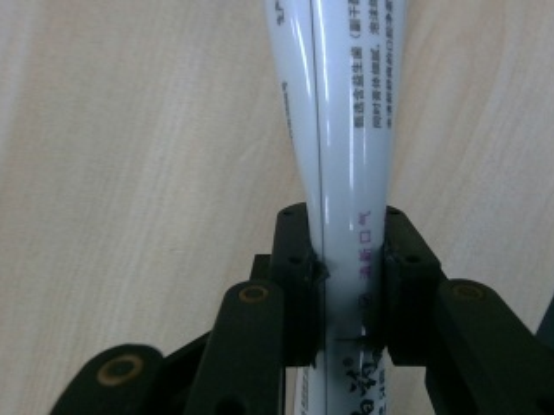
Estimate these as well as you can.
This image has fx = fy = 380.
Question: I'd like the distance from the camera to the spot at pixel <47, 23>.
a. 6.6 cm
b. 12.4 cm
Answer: b. 12.4 cm

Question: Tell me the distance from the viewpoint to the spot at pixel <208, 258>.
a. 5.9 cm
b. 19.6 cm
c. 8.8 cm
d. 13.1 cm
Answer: d. 13.1 cm

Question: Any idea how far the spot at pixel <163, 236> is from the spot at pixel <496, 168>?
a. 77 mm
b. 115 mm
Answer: b. 115 mm

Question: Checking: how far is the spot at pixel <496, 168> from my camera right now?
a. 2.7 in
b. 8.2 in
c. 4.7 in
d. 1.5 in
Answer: c. 4.7 in

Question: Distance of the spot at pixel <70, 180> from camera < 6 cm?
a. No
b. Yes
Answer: a. No

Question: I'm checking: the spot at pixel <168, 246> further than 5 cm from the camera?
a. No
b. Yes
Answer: b. Yes

